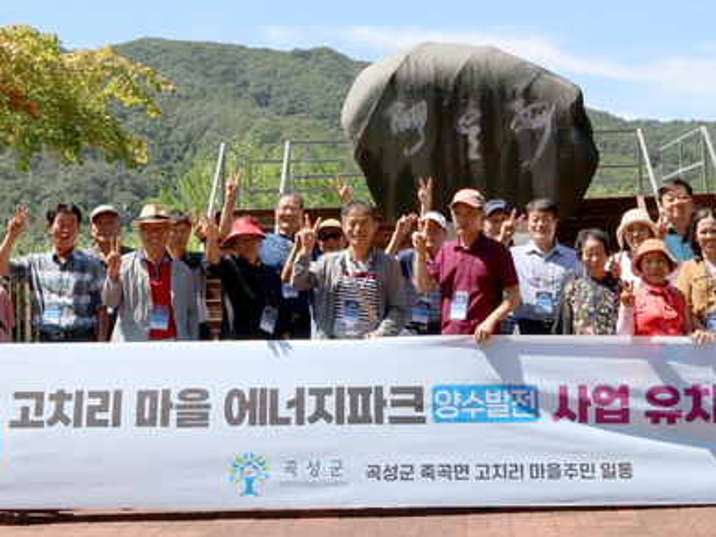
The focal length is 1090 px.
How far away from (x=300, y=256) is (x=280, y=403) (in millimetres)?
876

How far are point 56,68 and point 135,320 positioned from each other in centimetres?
1217

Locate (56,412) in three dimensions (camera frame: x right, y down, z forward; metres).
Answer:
(-1.68, 0.81, 6.17)

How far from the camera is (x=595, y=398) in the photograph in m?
5.96

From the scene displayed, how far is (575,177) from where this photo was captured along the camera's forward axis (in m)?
12.0

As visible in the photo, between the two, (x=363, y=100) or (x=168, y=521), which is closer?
(x=168, y=521)

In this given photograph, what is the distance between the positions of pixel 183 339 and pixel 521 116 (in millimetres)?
6495

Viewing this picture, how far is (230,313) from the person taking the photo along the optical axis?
22.1 ft

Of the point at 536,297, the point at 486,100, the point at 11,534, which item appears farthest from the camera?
the point at 486,100

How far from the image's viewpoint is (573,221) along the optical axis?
41.8ft

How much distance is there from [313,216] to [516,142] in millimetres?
3283

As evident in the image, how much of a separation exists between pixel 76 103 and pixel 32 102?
905mm

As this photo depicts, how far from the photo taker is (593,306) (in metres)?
6.33

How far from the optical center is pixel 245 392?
19.9 ft

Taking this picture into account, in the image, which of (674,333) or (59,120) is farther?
(59,120)

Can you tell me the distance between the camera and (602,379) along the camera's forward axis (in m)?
5.98

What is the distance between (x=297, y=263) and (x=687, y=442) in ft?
7.92

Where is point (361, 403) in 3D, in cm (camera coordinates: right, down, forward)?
(2, 74, 600)

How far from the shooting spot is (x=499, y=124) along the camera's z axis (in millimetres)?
12073

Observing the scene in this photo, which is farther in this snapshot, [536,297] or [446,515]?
[536,297]

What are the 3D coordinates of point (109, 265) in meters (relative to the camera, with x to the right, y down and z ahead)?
(-1.44, -0.02, 6.38)

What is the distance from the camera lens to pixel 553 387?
19.6ft

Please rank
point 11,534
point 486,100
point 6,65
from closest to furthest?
point 11,534 < point 486,100 < point 6,65
